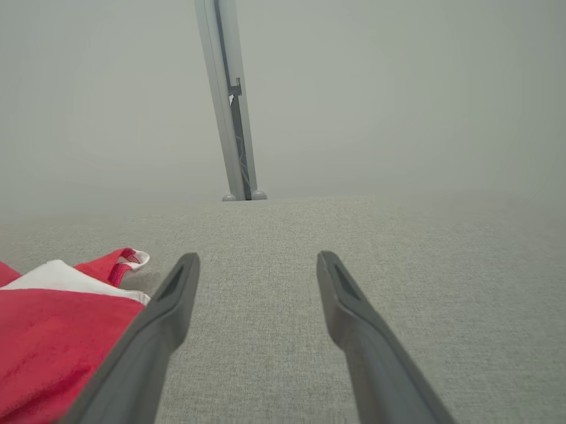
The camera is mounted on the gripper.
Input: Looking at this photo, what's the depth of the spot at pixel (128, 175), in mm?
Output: Close to 704 millimeters.
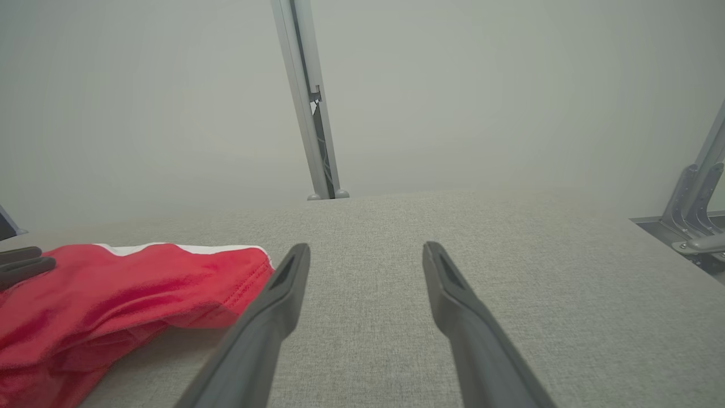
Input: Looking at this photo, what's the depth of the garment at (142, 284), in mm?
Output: Close to 184 millimeters.
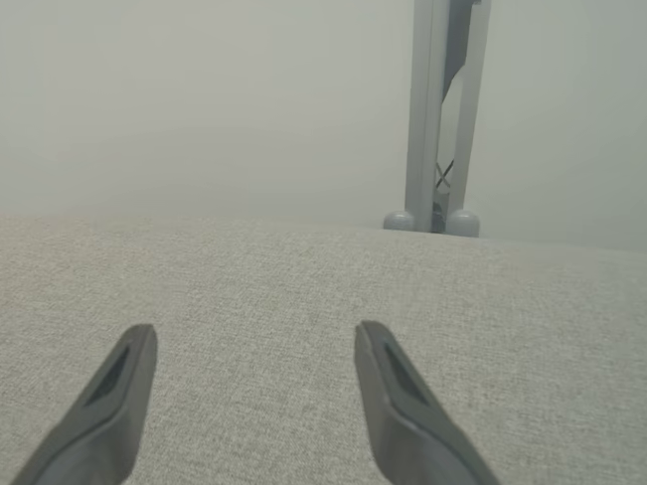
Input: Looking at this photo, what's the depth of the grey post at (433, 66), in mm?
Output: Close to 577 millimeters.
